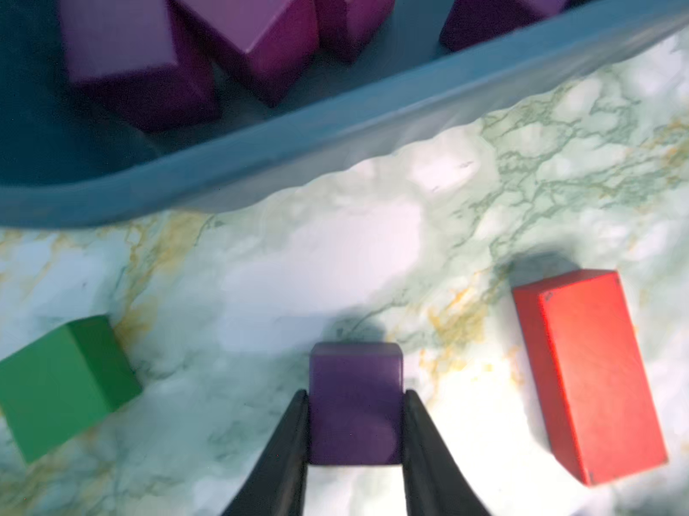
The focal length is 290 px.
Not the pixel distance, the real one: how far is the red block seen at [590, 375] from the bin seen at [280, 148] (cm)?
11.6 cm
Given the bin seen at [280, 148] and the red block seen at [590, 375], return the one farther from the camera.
the red block
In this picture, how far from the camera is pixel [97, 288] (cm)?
10.8 cm
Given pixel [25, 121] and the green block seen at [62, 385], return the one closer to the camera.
pixel [25, 121]
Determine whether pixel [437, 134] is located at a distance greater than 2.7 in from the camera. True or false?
true
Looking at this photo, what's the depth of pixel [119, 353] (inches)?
4.1 in
